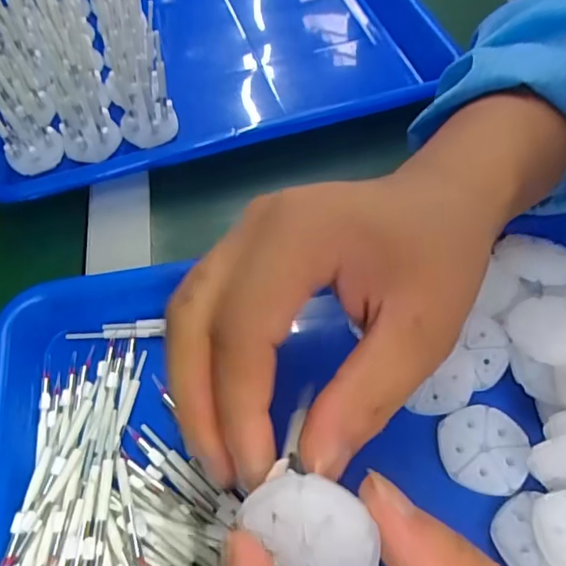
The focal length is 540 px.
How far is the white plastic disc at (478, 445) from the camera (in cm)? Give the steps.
Opposite edges: (437, 448), (530, 448)
Physical size ≈ 4.2 cm
Size in the image = 530 − 437 = 93 px
Depth = focal length × physical size / size in the image = 540 × 4.2 / 93 = 24.4 cm
